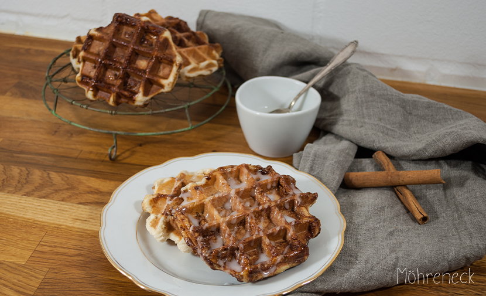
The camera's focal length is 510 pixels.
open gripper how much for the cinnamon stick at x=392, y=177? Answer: About 11 millimetres.
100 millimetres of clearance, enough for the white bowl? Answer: yep
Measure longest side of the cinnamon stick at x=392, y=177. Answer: I'd say 79 millimetres.
